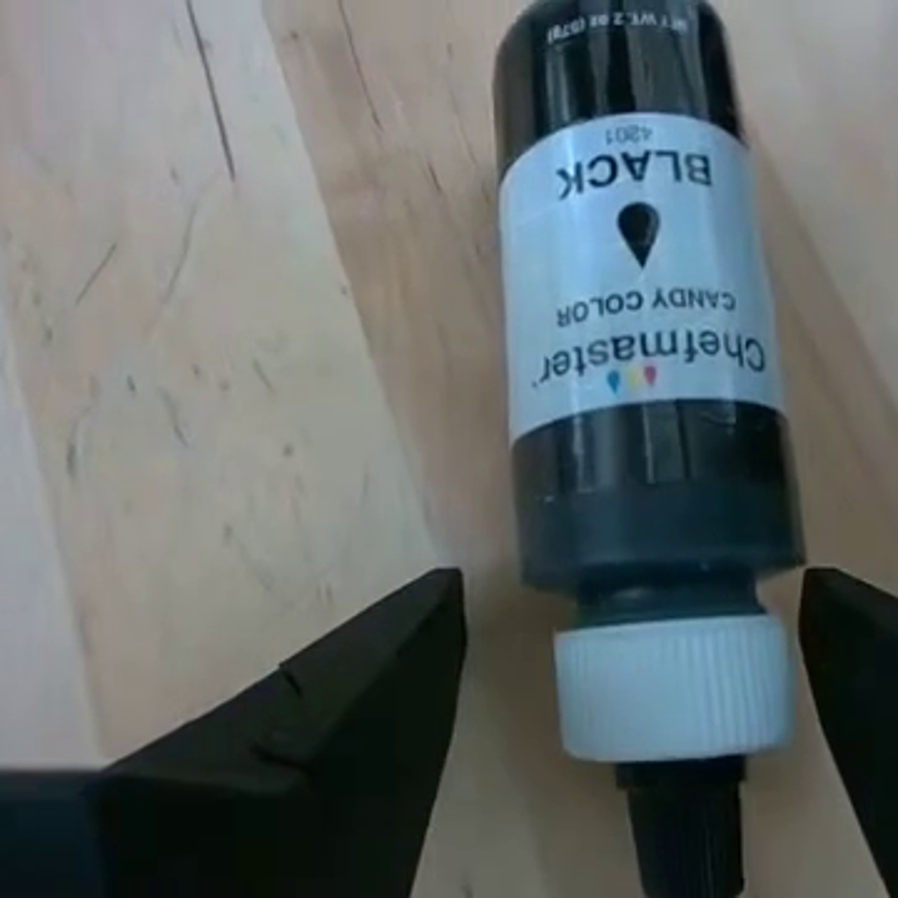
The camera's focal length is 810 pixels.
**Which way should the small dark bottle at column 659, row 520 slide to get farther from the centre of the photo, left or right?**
Right.

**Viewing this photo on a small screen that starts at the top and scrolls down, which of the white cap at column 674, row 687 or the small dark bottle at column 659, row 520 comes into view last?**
The white cap.

